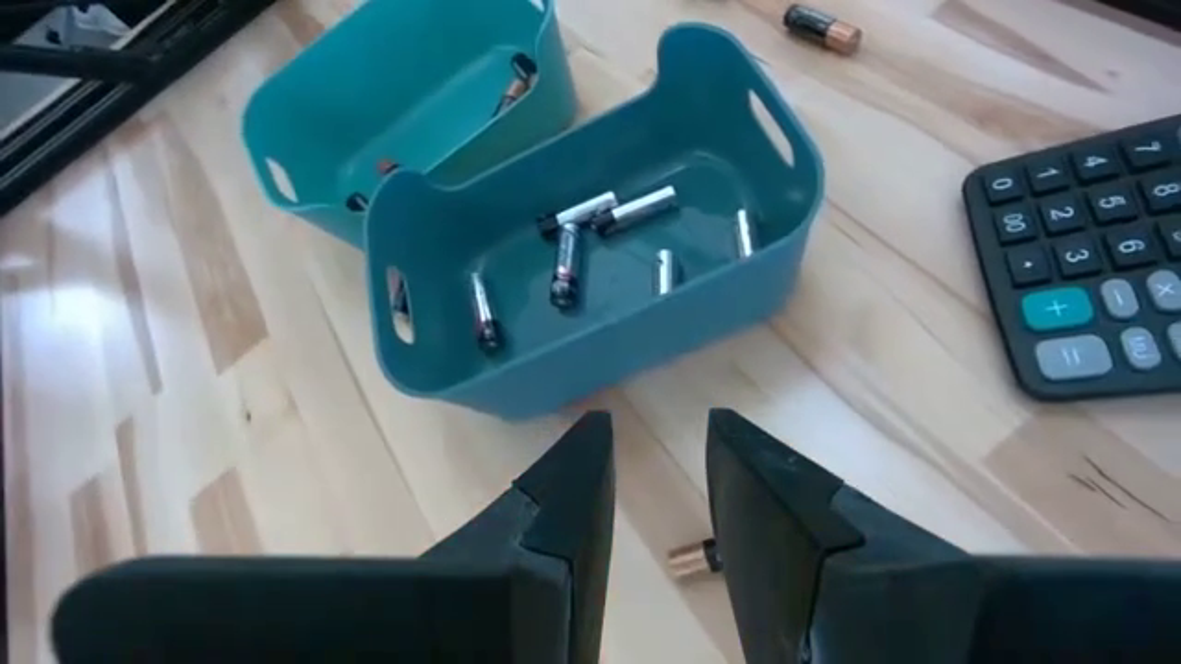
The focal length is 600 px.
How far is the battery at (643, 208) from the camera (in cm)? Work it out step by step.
Physical span ≈ 4.9 cm
Edges: (594, 228), (676, 196)
Span in the image = √((676 - 594)² + (228 - 196)²) = 88 px
Depth = focal length · physical span / span in the image = 600 · 4.9 / 88 = 33.4 cm
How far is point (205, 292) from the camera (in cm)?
45.6
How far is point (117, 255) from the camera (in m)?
0.521
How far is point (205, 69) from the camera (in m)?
0.616
